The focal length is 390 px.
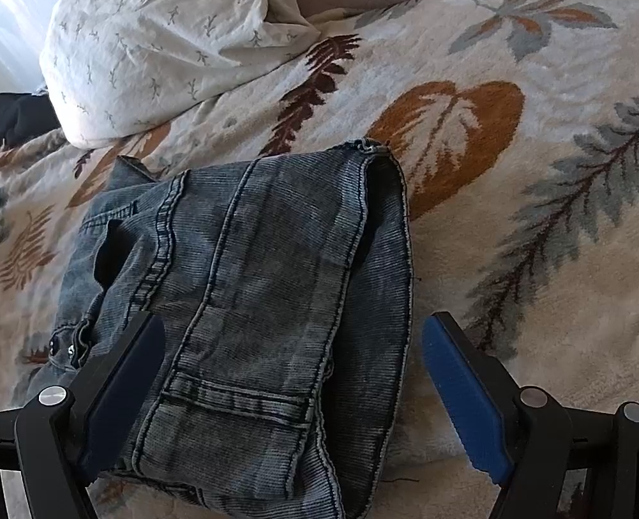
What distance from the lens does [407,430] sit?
160mm

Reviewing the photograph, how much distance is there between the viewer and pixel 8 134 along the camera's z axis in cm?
53.8

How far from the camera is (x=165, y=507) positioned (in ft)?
0.582

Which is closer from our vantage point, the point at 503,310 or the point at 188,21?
the point at 503,310

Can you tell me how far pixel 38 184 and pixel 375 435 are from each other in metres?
0.623

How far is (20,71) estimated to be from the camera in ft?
2.462

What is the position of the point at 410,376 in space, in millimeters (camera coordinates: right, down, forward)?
(42, 55, 175)

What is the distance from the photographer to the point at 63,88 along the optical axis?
42.8 centimetres

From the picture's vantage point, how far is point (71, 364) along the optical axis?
0.187 m

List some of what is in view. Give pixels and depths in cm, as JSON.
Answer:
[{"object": "jeans", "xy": [253, 283], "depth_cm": 18.8}]

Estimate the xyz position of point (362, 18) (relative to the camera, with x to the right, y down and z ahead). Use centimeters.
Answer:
(5.6, -27.9, 39.6)

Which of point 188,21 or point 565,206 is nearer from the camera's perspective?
point 565,206

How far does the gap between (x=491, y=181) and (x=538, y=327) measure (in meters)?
0.093

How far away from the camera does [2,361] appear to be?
31.0cm

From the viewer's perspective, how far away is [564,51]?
9.23 inches

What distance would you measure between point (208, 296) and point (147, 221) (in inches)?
2.41

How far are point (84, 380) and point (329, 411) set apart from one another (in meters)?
0.106

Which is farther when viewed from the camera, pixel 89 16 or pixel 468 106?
pixel 89 16
